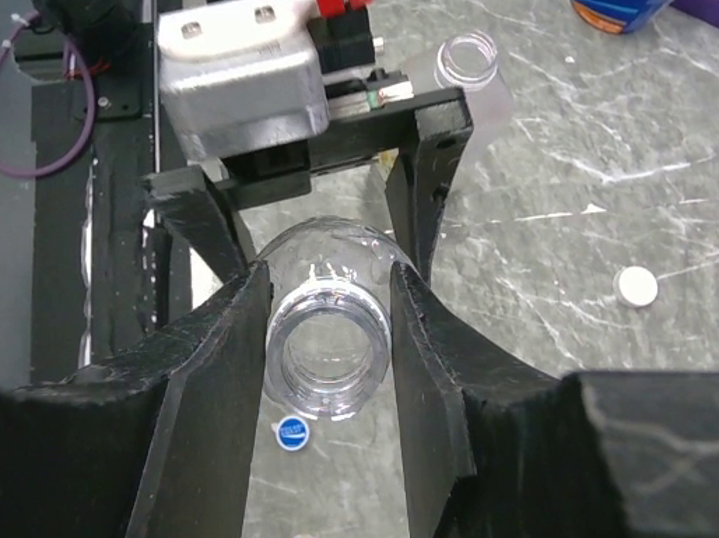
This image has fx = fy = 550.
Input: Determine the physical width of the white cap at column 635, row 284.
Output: roughly 43 millimetres
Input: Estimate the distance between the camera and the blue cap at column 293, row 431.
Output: roughly 488 millimetres
